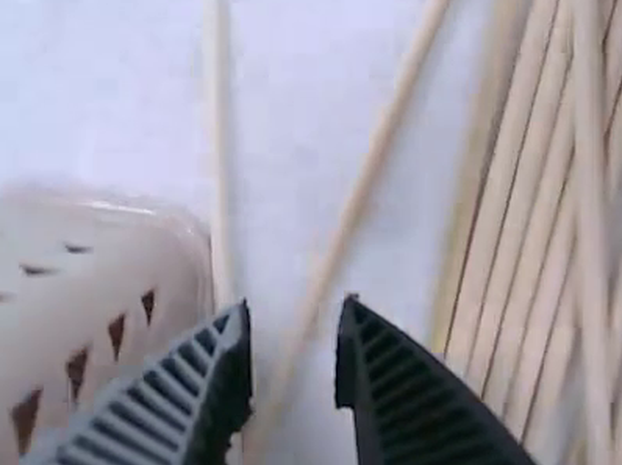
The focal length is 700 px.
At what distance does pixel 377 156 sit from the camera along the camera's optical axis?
17.4 cm

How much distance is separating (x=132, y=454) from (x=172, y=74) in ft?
0.376

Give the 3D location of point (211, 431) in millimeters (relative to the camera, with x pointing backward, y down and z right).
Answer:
(-105, 29, -15)

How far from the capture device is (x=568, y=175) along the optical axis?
16.6 centimetres

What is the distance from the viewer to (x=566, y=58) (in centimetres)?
15.9

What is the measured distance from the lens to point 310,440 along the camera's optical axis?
0.659ft

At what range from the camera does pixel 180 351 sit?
0.117 metres

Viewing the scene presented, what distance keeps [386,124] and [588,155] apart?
0.047 m

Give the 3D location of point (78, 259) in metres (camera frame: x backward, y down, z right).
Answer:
(-0.154, 0.006, -0.051)

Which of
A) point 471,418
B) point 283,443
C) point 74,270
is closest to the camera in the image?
point 471,418

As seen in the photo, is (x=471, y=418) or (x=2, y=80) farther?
(x=2, y=80)

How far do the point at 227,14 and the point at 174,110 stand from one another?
29 millimetres

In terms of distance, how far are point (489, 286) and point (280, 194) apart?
5.8cm

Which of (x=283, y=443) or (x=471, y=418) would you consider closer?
(x=471, y=418)

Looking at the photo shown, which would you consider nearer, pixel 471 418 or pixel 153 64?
pixel 471 418

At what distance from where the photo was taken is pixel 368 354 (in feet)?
0.391

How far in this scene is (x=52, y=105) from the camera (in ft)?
0.629

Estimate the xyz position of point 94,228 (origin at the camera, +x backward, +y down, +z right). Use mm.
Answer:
(-179, -1, -55)

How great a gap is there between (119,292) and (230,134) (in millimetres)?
53

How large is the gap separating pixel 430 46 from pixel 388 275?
0.191 feet

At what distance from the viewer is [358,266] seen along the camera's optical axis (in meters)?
0.184

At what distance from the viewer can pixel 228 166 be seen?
0.185m

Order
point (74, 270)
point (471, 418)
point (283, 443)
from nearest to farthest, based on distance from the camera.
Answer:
point (471, 418) → point (74, 270) → point (283, 443)
